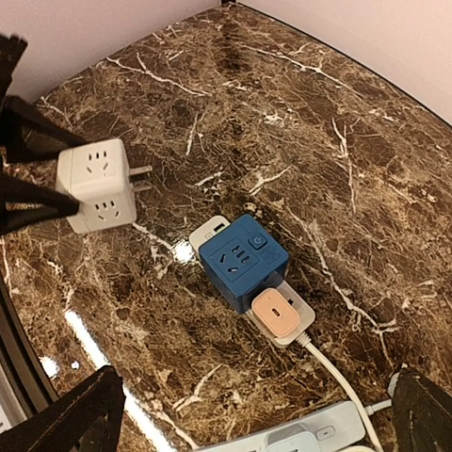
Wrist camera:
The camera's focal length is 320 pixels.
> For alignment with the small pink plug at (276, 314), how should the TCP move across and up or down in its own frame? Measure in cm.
1.4cm to the right, 9.6cm down
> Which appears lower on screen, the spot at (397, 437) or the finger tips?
The spot at (397, 437)
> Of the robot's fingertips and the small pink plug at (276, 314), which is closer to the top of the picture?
The small pink plug at (276, 314)
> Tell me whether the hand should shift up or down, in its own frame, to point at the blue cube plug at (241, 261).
Down
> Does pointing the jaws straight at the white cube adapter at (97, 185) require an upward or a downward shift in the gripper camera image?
Up
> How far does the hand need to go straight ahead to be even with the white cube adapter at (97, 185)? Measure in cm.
14.7cm
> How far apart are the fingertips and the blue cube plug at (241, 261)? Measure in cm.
18.0cm
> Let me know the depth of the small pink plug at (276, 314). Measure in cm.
26.8cm
